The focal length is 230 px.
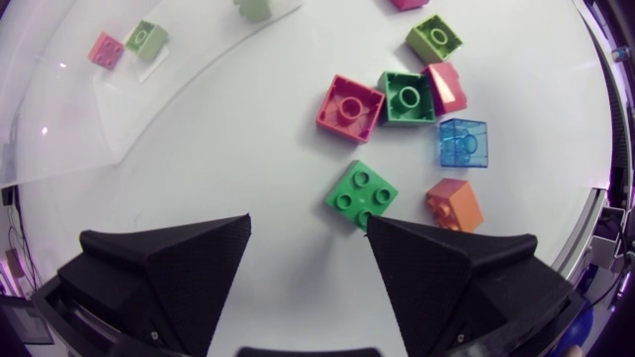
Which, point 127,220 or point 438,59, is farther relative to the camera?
point 127,220

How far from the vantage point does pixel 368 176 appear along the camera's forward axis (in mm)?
125

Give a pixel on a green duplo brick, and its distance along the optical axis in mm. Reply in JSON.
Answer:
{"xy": [361, 194], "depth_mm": 126}

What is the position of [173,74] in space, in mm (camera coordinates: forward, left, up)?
(152, 112, 72)

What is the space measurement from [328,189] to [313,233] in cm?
3.1

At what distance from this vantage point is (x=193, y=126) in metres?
0.151

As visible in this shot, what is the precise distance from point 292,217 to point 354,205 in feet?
0.145

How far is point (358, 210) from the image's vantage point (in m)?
0.125

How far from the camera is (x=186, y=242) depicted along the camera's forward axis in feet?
0.183

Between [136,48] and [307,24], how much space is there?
0.147m

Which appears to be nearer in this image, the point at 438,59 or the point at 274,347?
the point at 438,59

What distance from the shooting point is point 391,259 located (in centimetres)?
8.0

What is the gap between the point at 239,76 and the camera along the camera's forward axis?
150 mm

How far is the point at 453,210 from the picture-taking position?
4.37 inches

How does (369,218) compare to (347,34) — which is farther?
(347,34)

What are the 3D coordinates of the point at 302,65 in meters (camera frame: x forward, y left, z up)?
(0.147, 0.004, 0.067)

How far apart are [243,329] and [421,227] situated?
0.171 m

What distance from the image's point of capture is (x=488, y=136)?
0.455 feet
